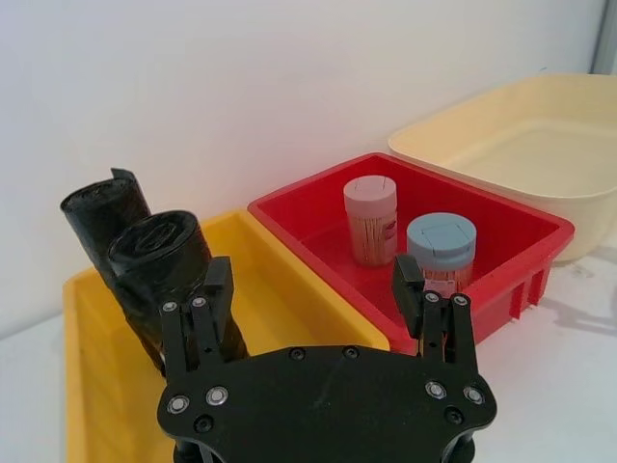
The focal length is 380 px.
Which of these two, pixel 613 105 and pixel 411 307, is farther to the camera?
pixel 613 105

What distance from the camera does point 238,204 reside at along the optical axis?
0.464 metres

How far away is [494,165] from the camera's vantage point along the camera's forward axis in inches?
23.19

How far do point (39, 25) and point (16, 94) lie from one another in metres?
0.058

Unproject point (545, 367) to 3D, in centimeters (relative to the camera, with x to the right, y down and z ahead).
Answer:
(18.3, 10.4, 28.9)

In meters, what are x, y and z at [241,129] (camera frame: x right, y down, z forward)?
(-0.076, -0.118, 0.435)

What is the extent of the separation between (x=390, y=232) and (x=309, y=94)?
20.6cm

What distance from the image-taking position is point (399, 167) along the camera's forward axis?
45.2cm

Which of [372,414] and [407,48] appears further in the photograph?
[407,48]

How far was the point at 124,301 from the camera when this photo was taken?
182 millimetres

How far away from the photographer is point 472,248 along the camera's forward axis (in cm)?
28.5

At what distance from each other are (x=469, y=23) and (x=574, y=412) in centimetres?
53.1

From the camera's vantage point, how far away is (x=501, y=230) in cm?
34.9

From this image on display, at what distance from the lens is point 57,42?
1.028ft

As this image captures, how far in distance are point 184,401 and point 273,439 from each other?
0.029 metres

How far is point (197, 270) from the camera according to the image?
7.53 inches

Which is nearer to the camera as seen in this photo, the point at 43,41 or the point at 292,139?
the point at 43,41
